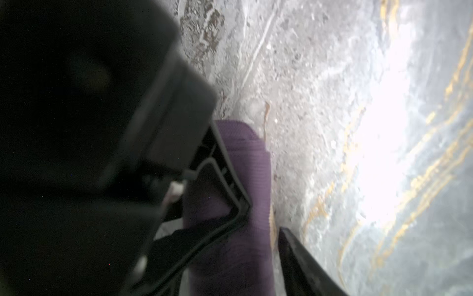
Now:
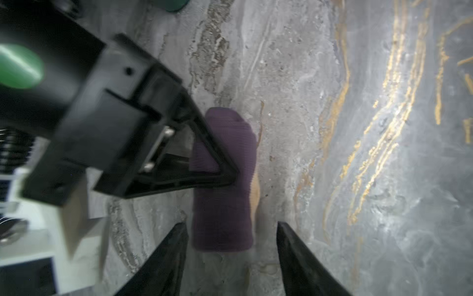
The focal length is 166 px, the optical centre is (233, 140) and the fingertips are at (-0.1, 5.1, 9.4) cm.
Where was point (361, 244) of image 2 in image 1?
[385, 293]
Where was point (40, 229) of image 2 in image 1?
out of view
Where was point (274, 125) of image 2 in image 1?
[281, 136]
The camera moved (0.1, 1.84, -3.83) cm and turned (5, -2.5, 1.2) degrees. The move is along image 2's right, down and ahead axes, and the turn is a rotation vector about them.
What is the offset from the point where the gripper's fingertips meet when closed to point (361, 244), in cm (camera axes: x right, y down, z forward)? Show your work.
Match in image 1: (385, 293)
Lens distortion: small
Without the rotation = (385, 293) rotated by (-5, 2.5, -1.2) degrees = (418, 327)
Shift in y = 327 - 244 = 83 px
Pixels from centre = 327 - 140 = 187 px
Depth = (focal length * move down - pixels from centre * move ahead) / shift = (166 * 1.84 - 187 * (-3.83)) / 83 = (305.44 - (-716.21)) / 83 = 1021.65 / 83 = 12.3 cm
Right of the camera ~ 9.5 cm
Down from the camera ~ 7.2 cm
From the fingertips = (right, down, depth) - fingertips = (9.5, 7.2, 12.3) - (-0.1, 5.1, 9.4) = (9.6, 2.1, 2.9) cm
Between the fingers? no
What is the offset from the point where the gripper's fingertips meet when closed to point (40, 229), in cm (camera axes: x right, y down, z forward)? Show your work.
Match in image 1: out of view, so can't triangulate
Estimated depth ~ 9.2 cm
Right of the camera ~ -10.6 cm
Down from the camera ~ 4.7 cm
From the fingertips = (right, down, depth) - fingertips = (-10.6, 4.7, 9.2) - (-0.1, 5.1, 9.4) = (-10.5, -0.4, -0.2) cm
Between the fingers? no
